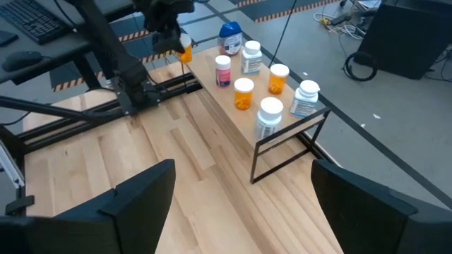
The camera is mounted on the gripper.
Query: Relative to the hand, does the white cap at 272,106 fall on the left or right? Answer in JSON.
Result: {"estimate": "right"}
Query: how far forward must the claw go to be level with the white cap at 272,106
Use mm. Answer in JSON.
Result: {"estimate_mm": 334}
